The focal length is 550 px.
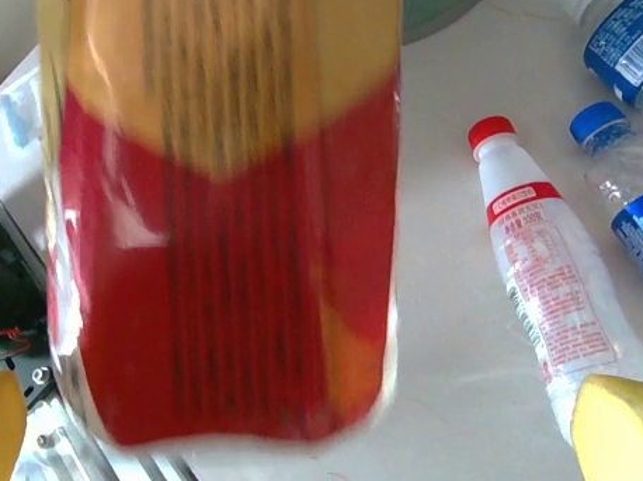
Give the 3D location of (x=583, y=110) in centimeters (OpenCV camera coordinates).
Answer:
(16.3, -8.2, 34.7)

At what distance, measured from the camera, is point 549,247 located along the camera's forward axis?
309 mm

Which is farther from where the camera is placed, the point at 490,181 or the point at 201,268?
the point at 490,181

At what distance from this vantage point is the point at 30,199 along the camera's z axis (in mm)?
528

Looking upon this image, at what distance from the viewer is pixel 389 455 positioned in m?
0.35

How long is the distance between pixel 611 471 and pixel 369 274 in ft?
0.17

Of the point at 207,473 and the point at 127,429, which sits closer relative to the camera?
the point at 127,429

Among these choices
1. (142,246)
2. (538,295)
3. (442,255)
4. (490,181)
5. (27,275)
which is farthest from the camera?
(27,275)

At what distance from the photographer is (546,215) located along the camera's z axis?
319mm

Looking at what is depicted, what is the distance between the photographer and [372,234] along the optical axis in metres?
0.08

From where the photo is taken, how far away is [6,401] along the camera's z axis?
89 mm

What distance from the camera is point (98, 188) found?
6.7cm

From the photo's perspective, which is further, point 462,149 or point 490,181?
point 462,149

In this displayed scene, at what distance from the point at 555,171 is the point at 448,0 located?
0.496ft

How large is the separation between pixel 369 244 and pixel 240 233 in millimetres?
19

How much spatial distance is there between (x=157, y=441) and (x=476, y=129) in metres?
0.34

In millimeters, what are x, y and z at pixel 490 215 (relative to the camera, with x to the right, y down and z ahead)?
(104, -16, 345)

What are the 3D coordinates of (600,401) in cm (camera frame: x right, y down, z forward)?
(4.4, 2.6, 9.2)

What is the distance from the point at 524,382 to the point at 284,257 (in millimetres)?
310

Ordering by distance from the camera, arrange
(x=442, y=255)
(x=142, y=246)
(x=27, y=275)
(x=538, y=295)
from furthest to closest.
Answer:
(x=27, y=275) → (x=442, y=255) → (x=538, y=295) → (x=142, y=246)

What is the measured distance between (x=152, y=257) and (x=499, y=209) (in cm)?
30.1

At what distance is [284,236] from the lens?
69mm

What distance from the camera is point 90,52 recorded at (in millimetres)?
65
